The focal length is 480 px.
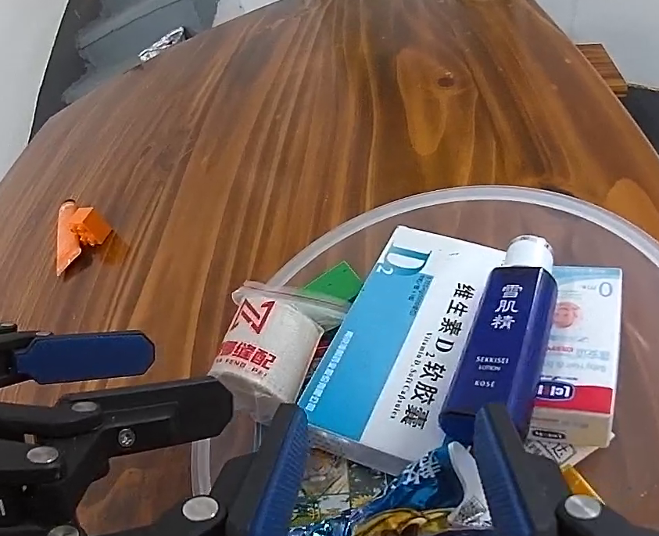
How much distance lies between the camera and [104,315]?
34.9cm

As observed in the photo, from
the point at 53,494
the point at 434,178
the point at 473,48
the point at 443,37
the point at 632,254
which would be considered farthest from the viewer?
the point at 443,37

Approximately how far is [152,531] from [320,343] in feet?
0.439

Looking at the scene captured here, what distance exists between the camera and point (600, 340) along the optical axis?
0.513 ft

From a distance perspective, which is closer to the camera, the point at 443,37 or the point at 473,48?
the point at 473,48

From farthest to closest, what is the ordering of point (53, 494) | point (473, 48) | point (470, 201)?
point (473, 48) → point (470, 201) → point (53, 494)

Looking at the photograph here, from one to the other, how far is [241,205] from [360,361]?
0.218 m

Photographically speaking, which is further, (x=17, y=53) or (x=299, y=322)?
(x=17, y=53)

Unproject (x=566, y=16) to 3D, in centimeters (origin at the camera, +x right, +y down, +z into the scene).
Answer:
(58.5, -66.1, 101.1)

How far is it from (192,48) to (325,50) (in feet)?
1.197

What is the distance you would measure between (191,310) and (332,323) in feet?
0.460

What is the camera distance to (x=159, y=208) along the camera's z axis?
0.417m

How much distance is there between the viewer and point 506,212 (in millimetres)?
222

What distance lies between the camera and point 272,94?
481 millimetres

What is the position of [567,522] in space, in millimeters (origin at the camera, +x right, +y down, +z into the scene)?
(39, 43, 66)

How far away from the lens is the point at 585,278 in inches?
7.10

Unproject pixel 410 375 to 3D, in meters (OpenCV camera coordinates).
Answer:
(0.029, 0.040, 0.172)

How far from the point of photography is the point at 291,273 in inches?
9.66

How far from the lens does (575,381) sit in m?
0.148

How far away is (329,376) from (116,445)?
8.6 cm

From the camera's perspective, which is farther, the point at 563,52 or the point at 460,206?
the point at 563,52

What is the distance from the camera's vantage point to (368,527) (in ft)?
0.432
